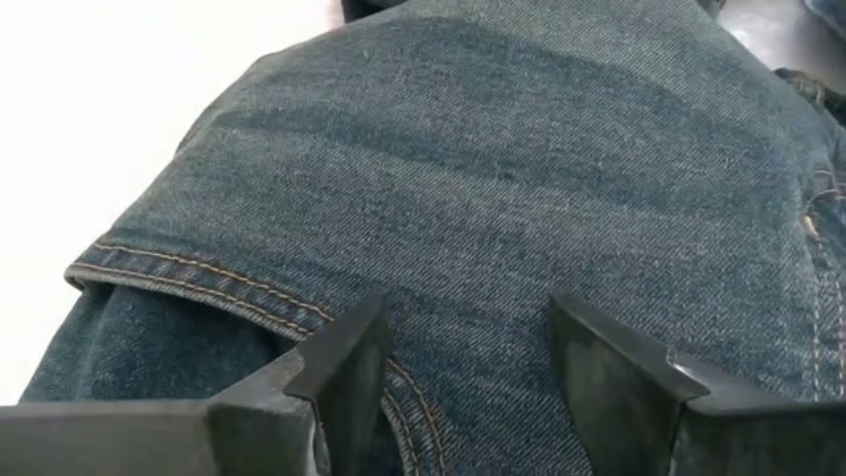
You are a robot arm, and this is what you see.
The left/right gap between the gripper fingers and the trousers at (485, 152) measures 0.8 centimeters to the right.
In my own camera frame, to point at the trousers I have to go up.
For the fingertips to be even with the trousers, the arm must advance 3.6 centimeters.
